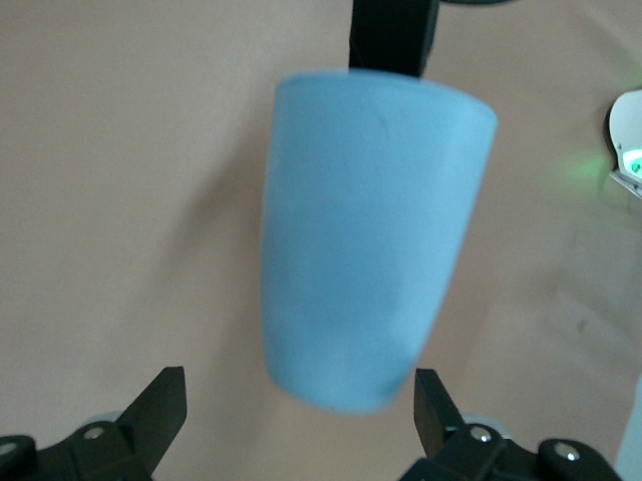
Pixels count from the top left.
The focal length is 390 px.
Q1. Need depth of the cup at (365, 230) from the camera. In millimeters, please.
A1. It's 196 mm away.

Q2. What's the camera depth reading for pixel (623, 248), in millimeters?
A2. Pixel (623, 248) sits about 696 mm away.

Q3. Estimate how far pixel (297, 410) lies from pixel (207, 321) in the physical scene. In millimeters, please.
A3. Around 166 mm, point to point.

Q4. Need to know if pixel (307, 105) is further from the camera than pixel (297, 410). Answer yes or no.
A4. No

